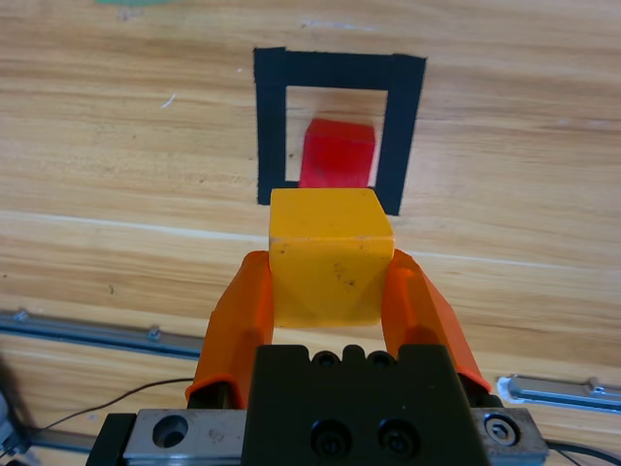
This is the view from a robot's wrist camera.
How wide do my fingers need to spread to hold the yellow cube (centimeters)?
4.1 cm.
